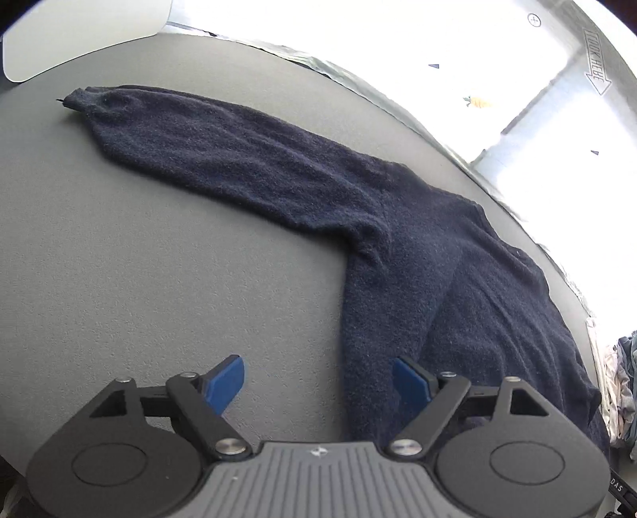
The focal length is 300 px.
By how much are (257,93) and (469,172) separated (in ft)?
1.489

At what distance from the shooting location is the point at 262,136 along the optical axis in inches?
11.90

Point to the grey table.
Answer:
[139,299]

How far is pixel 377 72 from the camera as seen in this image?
1.577 feet

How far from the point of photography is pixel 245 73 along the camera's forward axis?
1.405 ft

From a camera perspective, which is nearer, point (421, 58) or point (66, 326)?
point (66, 326)

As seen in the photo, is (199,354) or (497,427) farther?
(199,354)

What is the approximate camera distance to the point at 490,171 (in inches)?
20.54

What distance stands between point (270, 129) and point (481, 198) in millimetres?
469

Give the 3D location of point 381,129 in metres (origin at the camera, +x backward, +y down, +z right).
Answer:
(-0.505, -0.305, 0.121)

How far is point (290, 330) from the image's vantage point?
229 millimetres

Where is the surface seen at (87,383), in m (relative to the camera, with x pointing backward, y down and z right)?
(-0.137, 0.059, -0.144)

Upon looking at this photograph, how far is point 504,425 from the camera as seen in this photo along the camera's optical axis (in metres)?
0.060

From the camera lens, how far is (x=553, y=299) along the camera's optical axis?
531mm

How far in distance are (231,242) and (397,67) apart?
511mm

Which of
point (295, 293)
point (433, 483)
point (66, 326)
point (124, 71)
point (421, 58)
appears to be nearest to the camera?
point (433, 483)

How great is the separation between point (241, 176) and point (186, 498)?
26.4 cm

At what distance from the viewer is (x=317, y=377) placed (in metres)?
0.221
